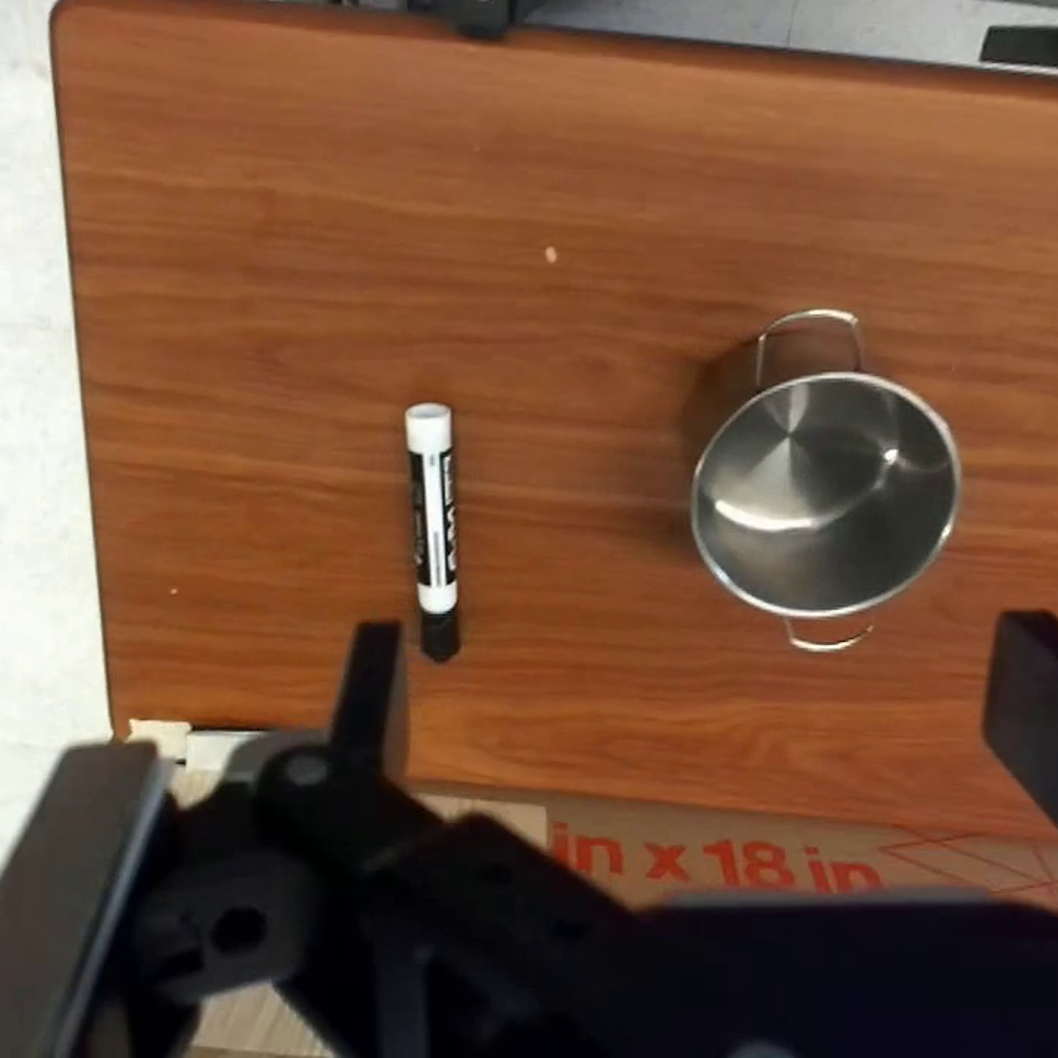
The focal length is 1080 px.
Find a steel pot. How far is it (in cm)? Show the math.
Location: (825, 492)
Opposite edges: (720, 371), (905, 587)
Apparent span = √((905 - 720)² + (587 - 371)²) = 284 px
Actual span ≈ 10.6 cm
Distance from the camera = focal length · actual span / apparent span = 1080 · 10.6 / 284 = 40.3 cm
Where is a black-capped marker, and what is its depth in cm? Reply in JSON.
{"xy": [435, 516], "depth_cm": 44.0}
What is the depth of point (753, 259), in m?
0.407
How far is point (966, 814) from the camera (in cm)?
52.7
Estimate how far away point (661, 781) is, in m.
0.525
